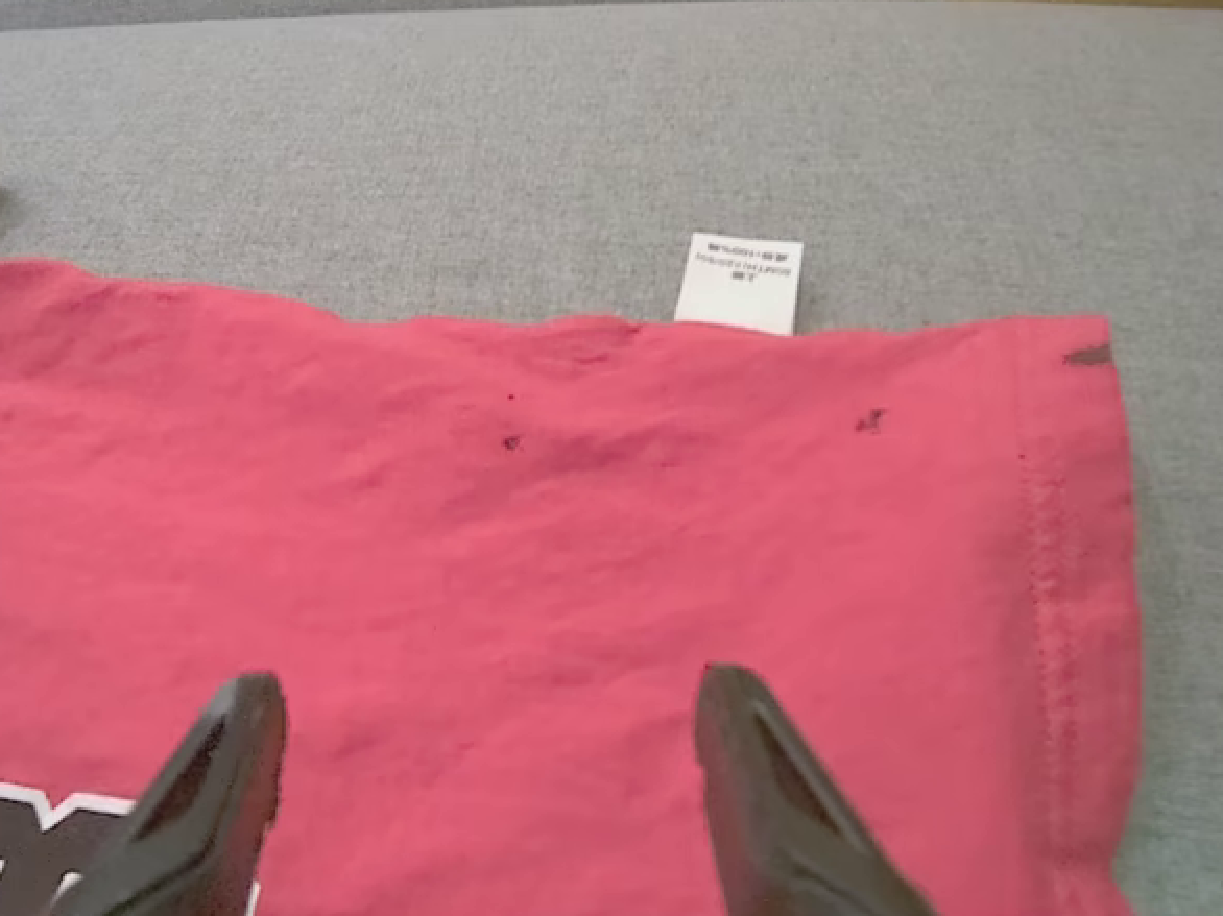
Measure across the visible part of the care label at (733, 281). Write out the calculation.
Real span ≈ 2.6 cm
Edge pixels: (684, 275), (798, 290)
Apparent span = √((798 − 684)² + (290 − 275)²) = 115 px
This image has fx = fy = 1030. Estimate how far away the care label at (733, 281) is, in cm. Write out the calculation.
Depth = focal length × real span ÷ apparent span = 1030 × 2.6 ÷ 115 = 23.3 cm
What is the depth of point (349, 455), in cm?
20.5
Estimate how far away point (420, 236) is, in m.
0.260
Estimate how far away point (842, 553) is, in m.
0.182
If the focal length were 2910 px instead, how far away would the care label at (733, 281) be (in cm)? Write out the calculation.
Depth = focal length × real span ÷ apparent span = 2910 × 2.6 ÷ 115 = 65.8 cm
